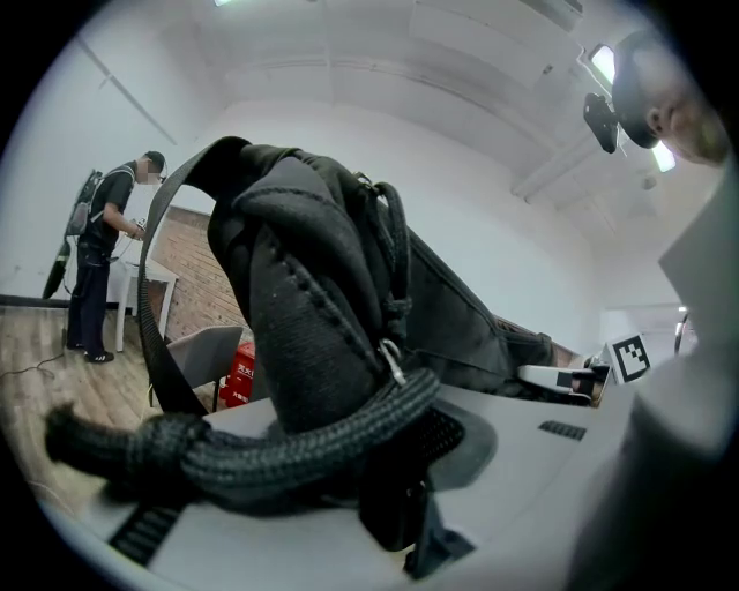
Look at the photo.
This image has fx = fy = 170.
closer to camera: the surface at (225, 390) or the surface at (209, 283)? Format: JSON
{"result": "surface at (225, 390)"}
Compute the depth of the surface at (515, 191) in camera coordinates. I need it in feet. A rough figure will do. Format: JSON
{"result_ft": 4}
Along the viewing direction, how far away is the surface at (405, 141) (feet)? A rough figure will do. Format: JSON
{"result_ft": 4}
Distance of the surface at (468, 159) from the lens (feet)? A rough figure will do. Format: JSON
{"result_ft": 4}
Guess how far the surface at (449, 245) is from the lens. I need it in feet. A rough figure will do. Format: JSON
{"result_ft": 4}
